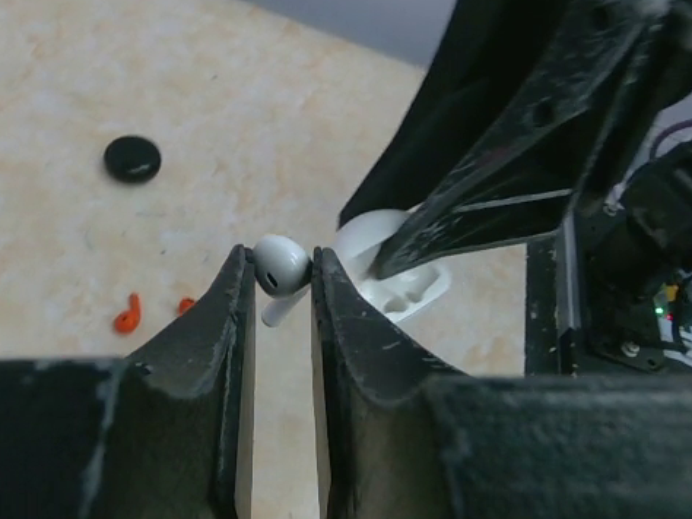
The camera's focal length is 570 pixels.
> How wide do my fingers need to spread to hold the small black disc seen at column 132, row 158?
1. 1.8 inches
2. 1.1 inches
1
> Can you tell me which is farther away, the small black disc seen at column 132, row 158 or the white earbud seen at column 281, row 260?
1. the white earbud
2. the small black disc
2
